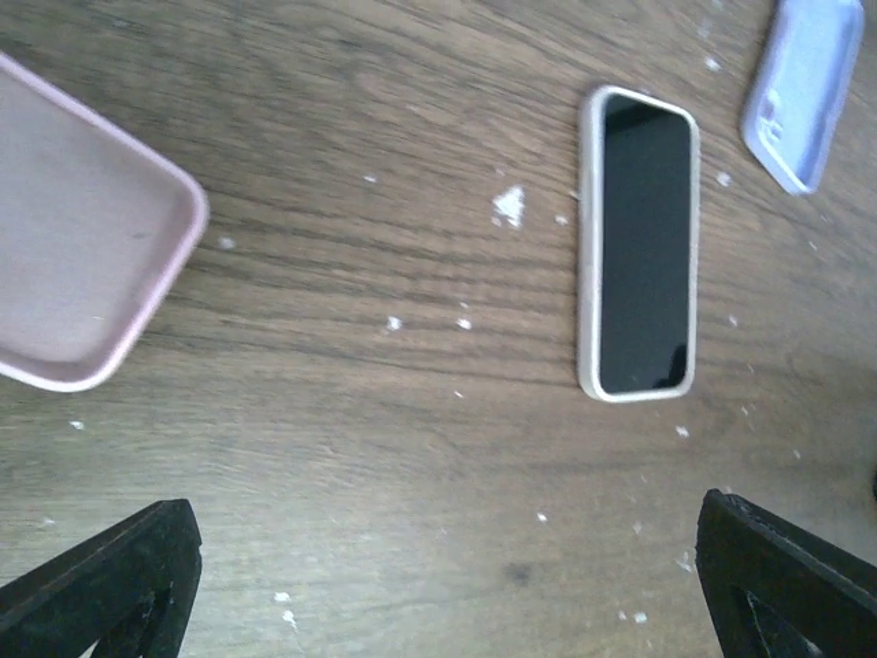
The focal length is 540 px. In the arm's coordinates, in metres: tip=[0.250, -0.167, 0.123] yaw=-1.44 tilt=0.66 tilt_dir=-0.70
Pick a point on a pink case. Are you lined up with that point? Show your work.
Pink case: pixel (102, 218)
Where the gripper would land if it went straight down: (288, 427)
Offset right in the image ~ -0.057 m
Offset up in the image ~ 0.070 m
Image right, in the arm's axes = (cos(yaw), sin(yaw)) = (cos(-1.44), sin(-1.44)) = (0.130, -0.991)
Image up, in the arm's axes = (-sin(yaw), cos(yaw)) = (0.991, 0.130)
Move = offset right * image right + offset up * image up = -0.057 * (0.130, -0.991) + 0.070 * (0.991, 0.130) = (0.062, 0.066) m
New position = tip + move = (0.250, -0.167) + (0.062, 0.066) = (0.312, -0.101) m
Distance to move = sqrt(0.062**2 + 0.066**2) = 0.091 m
Lined up (within 0.02 m)? 0.091 >= 0.02, so no
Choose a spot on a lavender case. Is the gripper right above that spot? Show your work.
Lavender case: pixel (809, 61)
Where the gripper would land if it went straight down: (288, 427)
Offset right in the image ~ 0.341 m
Offset up in the image ~ 0.211 m
Image right, in the arm's axes = (cos(yaw), sin(yaw)) = (cos(-1.44), sin(-1.44)) = (0.130, -0.991)
Image up, in the arm's axes = (-sin(yaw), cos(yaw)) = (0.991, 0.130)
Move = offset right * image right + offset up * image up = 0.341 * (0.130, -0.991) + 0.211 * (0.991, 0.130) = (0.253, -0.311) m
New position = tip + move = (0.250, -0.167) + (0.253, -0.311) = (0.503, -0.478) m
Distance to move = sqrt(0.253**2 + (-0.311)**2) = 0.401 m
Lined up (within 0.02 m)? 0.401 >= 0.02, so no
